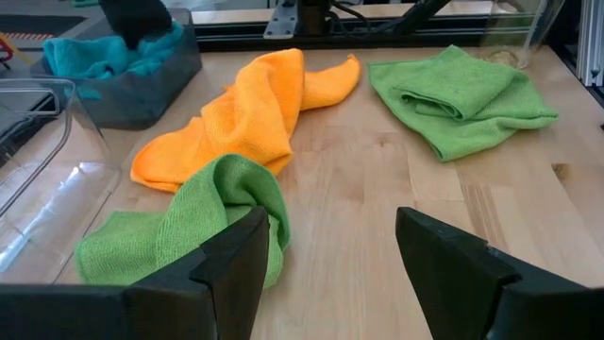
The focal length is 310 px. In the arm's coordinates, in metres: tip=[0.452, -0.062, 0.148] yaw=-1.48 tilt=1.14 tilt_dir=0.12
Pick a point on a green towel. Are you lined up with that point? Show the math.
Green towel: at (189, 231)
Going straight down, the gripper lands: below the picture
Error right in the picture ≈ -0.101 m
Error up in the picture ≈ 0.065 m
Picture right, in the arm's axes = (cos(yaw), sin(yaw)) = (cos(-1.48), sin(-1.48)) = (0.091, -0.996)
Picture up, in the arm's axes = (-sin(yaw), cos(yaw)) = (0.996, 0.091)
Move = error right × picture right + error up × picture up = -0.101 × (0.091, -0.996) + 0.065 × (0.996, 0.091) = (0.056, 0.107) m
Target = tip + move = (0.452, -0.062) + (0.056, 0.107) = (0.508, 0.045) m
Distance to move = √(0.056² + 0.107²) = 0.121 m
Lined up (within 0.02 m)? 0.121 ≥ 0.02, so no
